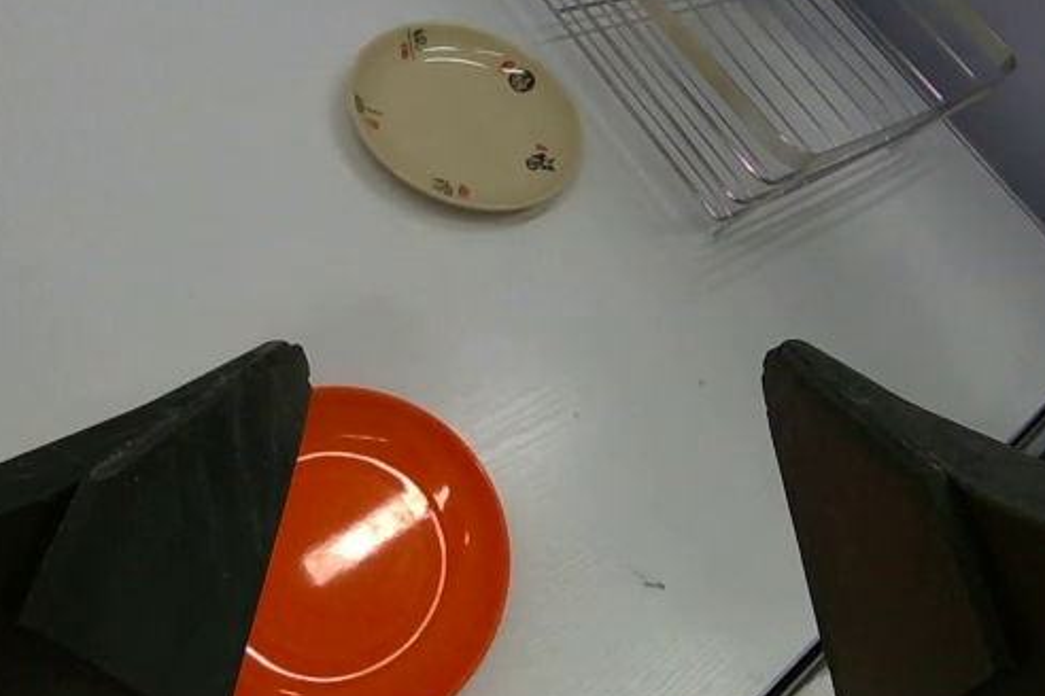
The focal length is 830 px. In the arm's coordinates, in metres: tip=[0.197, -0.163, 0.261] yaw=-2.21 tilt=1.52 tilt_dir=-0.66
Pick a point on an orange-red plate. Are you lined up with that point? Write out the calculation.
Orange-red plate: at (389, 565)
Spot straight below the gripper: (330, 635)
Gap right in the image ≈ 0.022 m
Gap up in the image ≈ 0.031 m
Image right, in the arm's axes = (cos(yaw), sin(yaw)) = (cos(-2.21), sin(-2.21)) = (-0.597, -0.803)
Image up, in the arm's axes = (-sin(yaw), cos(yaw)) = (0.803, -0.597)
Move = gap right * image right + gap up * image up = 0.022 * (-0.597, -0.803) + 0.031 * (0.803, -0.597) = (0.012, -0.036) m
Goal = tip + move = (0.197, -0.163) + (0.012, -0.036) = (0.209, -0.199) m
Distance to move = sqrt(0.012^2 + (-0.036)^2) = 0.038 m
Lined up (within 0.02 m)? 0.038 >= 0.02, so no
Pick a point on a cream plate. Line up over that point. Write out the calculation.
Cream plate: at (457, 109)
Spot straight below the gripper: (330, 635)
Gap right in the image ≈ 0.031 m
Gap up in the image ≈ 0.314 m
Image right, in the arm's axes = (cos(yaw), sin(yaw)) = (cos(-2.21), sin(-2.21)) = (-0.597, -0.803)
Image up, in the arm's axes = (-sin(yaw), cos(yaw)) = (0.803, -0.597)
Move = gap right * image right + gap up * image up = 0.031 * (-0.597, -0.803) + 0.314 * (0.803, -0.597) = (0.234, -0.212) m
Goal = tip + move = (0.197, -0.163) + (0.234, -0.212) = (0.431, -0.375) m
Distance to move = sqrt(0.234^2 + (-0.212)^2) = 0.316 m
Lined up before moving (within 0.02 m)? 0.316 >= 0.02, so no
